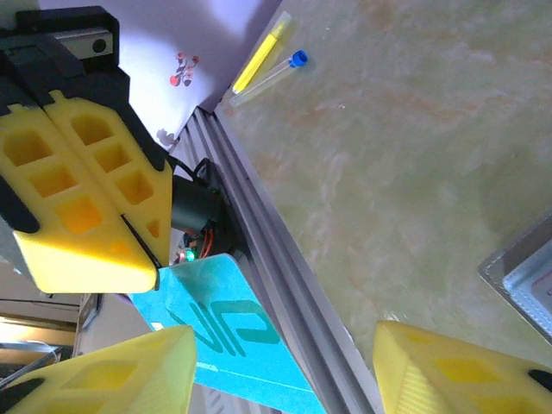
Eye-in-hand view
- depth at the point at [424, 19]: 10.6 in
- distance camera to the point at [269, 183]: 14.4 in
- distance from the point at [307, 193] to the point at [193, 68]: 17.6 in
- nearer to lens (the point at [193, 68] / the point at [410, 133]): the point at [410, 133]
